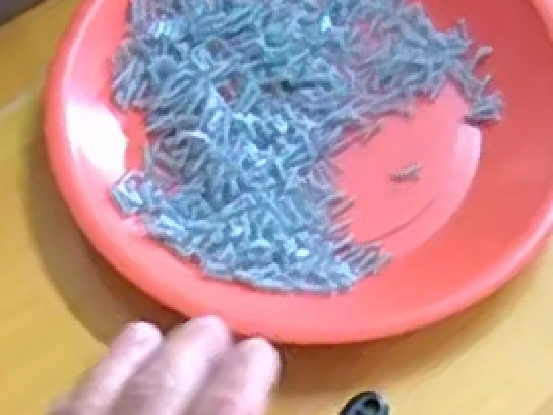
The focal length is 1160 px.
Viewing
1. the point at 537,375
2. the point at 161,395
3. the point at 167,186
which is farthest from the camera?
the point at 167,186

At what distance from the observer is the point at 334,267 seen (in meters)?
0.413

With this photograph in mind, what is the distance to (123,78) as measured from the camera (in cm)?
44.8

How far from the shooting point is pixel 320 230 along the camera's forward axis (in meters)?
0.420

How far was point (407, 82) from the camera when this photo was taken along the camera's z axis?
1.480 ft

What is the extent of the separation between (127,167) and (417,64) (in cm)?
12.1

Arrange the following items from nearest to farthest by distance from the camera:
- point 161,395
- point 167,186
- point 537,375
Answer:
point 161,395 → point 537,375 → point 167,186

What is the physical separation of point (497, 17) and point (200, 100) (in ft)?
0.393

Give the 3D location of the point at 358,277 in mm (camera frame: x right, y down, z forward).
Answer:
(29, 25, 411)

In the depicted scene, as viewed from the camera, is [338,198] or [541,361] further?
[338,198]

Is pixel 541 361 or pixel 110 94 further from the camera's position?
pixel 110 94

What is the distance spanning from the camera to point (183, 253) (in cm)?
40.8

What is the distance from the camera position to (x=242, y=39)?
0.457m

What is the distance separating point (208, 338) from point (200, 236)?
5.7 centimetres

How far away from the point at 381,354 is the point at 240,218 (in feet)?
0.229

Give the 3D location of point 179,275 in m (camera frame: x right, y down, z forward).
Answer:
(-0.033, 0.024, 0.401)

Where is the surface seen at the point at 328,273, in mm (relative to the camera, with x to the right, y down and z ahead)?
(18, 23, 410)

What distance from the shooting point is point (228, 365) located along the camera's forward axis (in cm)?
35.4

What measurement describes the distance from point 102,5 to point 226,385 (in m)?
0.184

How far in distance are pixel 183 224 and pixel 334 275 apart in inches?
2.23

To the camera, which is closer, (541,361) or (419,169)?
(541,361)

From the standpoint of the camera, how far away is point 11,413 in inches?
15.86

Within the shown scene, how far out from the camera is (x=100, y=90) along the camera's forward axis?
1.455ft
